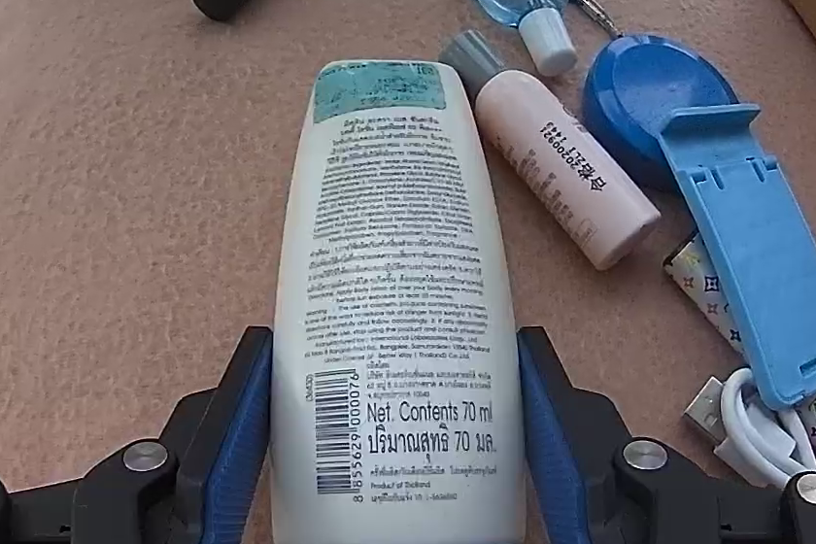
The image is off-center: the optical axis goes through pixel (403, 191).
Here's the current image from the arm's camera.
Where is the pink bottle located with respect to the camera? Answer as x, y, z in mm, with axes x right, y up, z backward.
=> (32, 15, -138)
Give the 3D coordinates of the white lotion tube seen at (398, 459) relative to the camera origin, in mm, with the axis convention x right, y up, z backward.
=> (1, -43, -87)
